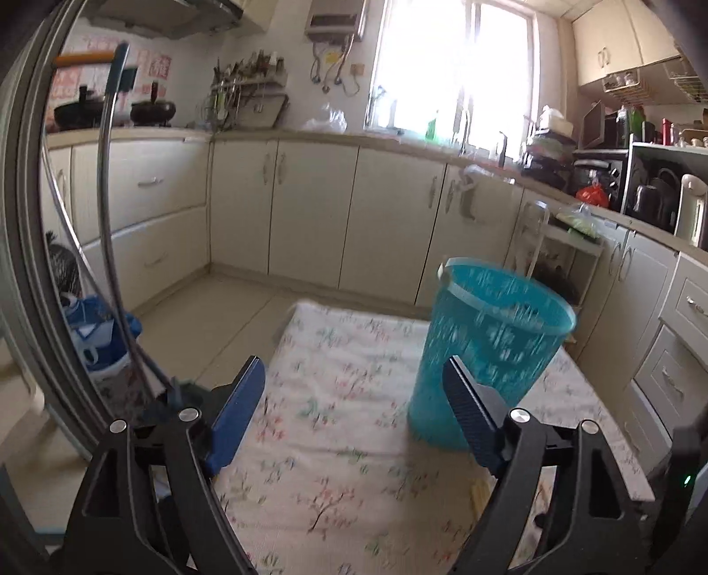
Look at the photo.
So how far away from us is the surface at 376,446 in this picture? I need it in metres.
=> 0.226 metres
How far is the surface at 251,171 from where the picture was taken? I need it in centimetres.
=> 115.4 centimetres
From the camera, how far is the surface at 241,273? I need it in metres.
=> 1.389 metres
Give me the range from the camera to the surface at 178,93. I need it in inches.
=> 46.3 inches
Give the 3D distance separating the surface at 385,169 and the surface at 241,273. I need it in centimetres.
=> 90.7 centimetres
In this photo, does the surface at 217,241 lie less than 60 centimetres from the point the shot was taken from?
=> nope
